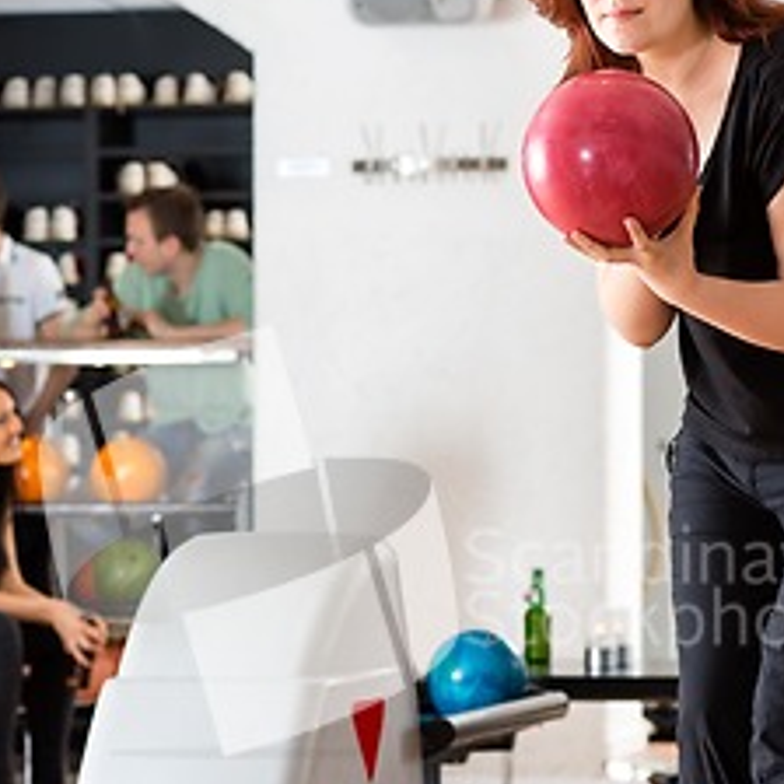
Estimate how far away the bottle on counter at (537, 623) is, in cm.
763.3
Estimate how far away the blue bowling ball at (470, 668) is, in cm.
693.8
